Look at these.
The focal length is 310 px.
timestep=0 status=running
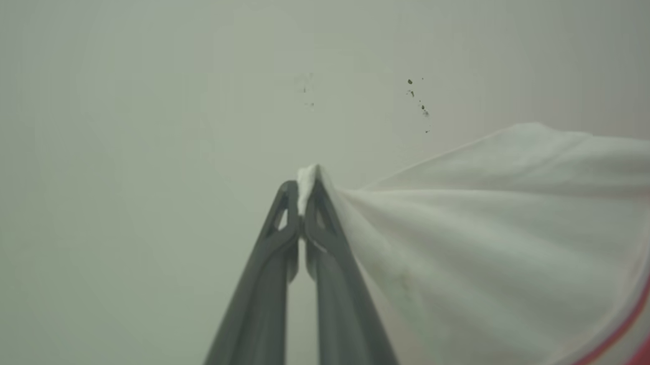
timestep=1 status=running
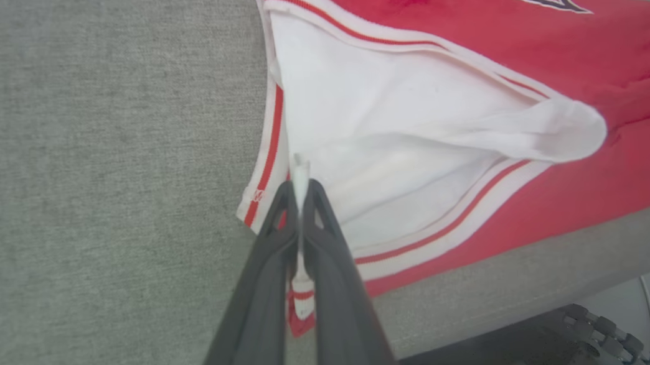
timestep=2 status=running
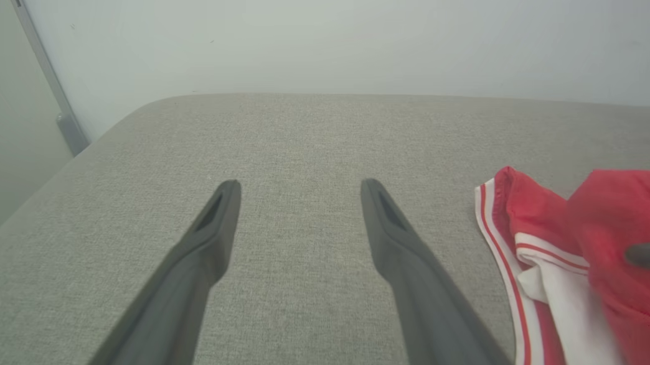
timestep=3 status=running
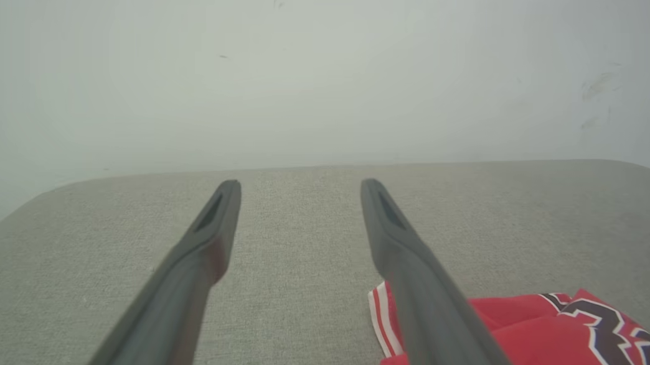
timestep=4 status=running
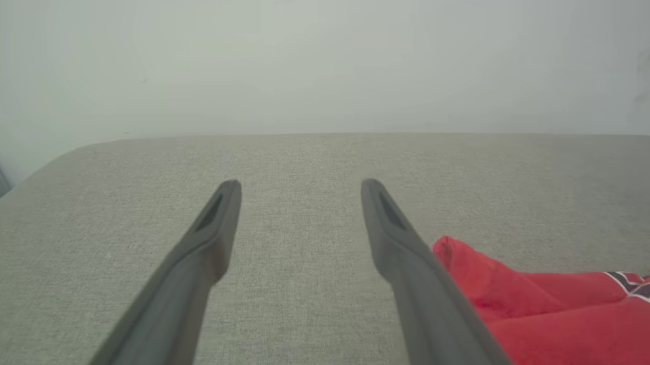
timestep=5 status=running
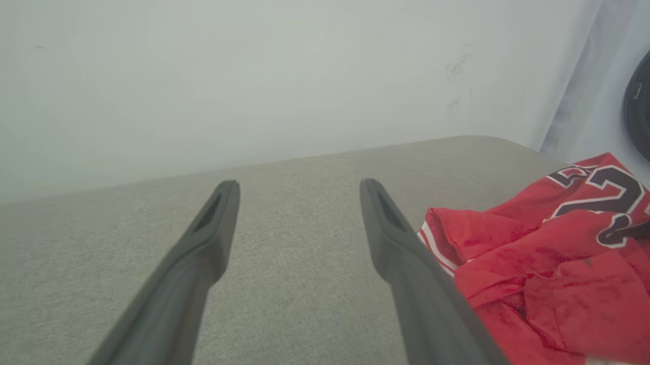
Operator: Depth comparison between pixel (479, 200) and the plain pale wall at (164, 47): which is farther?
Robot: I'd go with the plain pale wall at (164, 47).
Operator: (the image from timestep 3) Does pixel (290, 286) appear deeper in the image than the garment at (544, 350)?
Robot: Yes
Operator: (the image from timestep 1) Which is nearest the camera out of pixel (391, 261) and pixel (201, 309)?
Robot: Pixel (201, 309) sits closer.
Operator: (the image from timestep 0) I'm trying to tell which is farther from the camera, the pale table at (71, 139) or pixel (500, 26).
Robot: Pixel (500, 26) is more distant.
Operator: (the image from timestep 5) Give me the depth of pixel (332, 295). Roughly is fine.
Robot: Estimated at 0.25 m.
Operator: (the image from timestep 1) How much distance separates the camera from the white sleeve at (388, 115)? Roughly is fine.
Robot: Roughly 0.15 m from the viewpoint.
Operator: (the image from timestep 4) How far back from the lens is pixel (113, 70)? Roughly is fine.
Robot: It's about 0.55 m away.
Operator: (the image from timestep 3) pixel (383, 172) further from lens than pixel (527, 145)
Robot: No
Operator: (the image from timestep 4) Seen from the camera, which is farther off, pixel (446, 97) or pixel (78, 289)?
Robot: Pixel (446, 97), by depth.
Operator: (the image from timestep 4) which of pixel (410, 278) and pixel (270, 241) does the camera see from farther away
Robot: Pixel (270, 241), it's more distant.
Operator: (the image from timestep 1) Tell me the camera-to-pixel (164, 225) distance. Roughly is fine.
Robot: 0.13 m or so.
